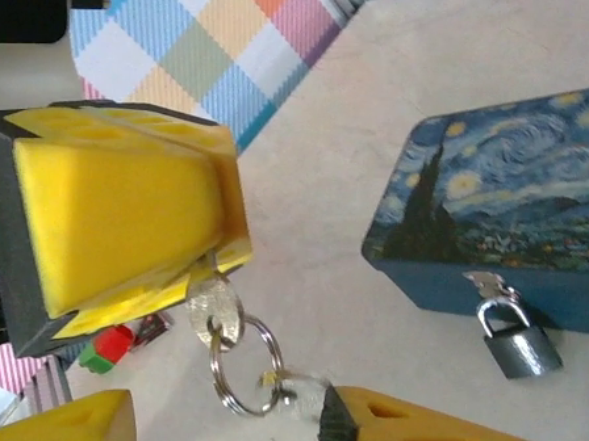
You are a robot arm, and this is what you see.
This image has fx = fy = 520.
Question: Does the padlock at (523, 352) lie to the left of the claw here? Reply YES or NO.
Answer: NO

Question: From the camera's view, is my hand to the left of the starry-night tin at (526, 190)? Reply YES or NO.
Answer: YES

Question: In the photo, compared with the padlock at (523, 352), is the starry-night tin at (526, 190) down or up?
Answer: Up

